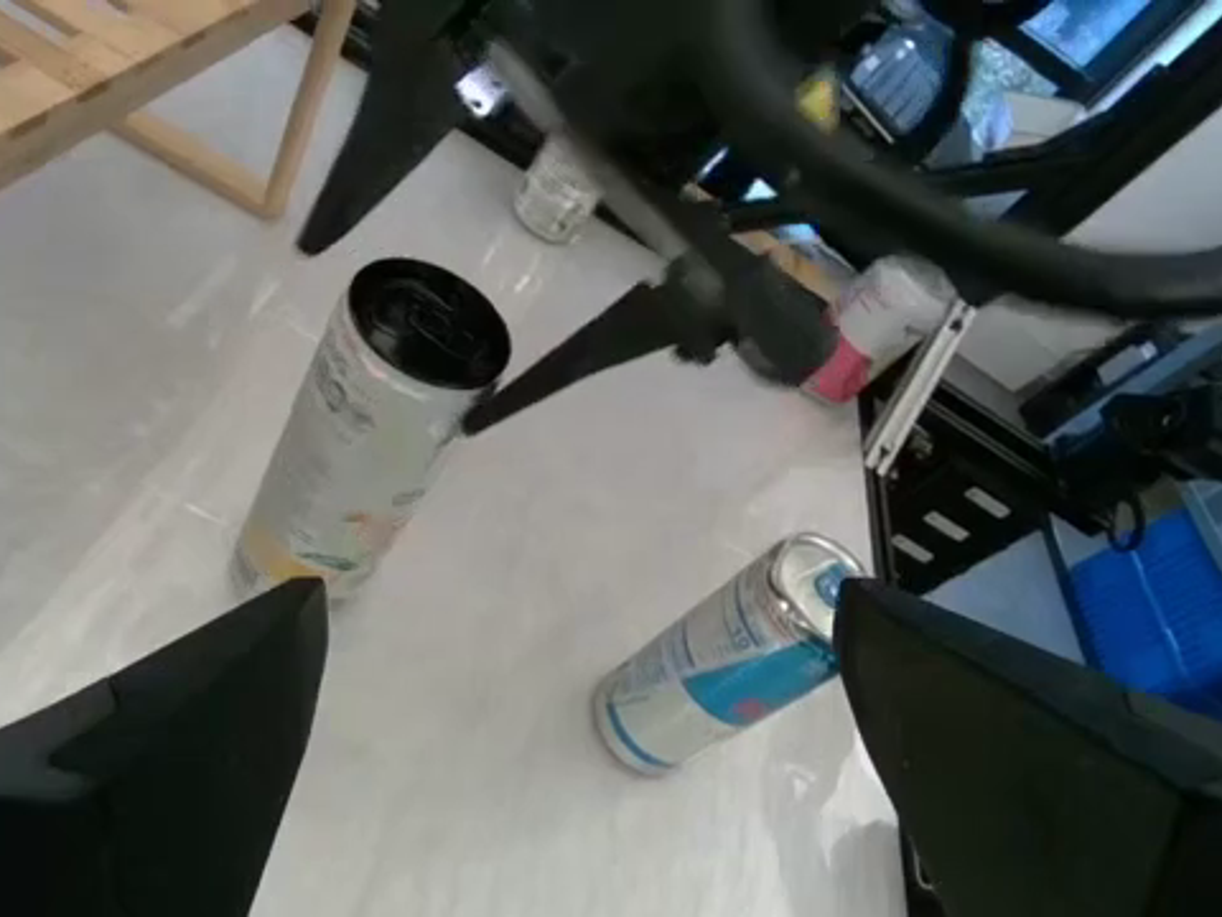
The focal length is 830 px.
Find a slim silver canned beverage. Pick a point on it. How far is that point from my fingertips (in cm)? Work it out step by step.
Where the fingertips would meet: at (577, 611), depth ≈ 11.0 cm
Slim silver canned beverage: at (739, 661), depth ≈ 31.7 cm
Ahead = object depth - fingertip depth = 31.7 - 11.0 = 20.7 cm
Right of the fingertips ≈ 8.2 cm
Down from the fingertips ≈ 5.5 cm
Distance = √(ahead² + right² + down²) = √(20.7² + 8.2² + 5.5²) = 22.9 cm
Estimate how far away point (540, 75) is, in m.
0.224
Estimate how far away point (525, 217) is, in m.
0.616
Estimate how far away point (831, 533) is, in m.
0.568
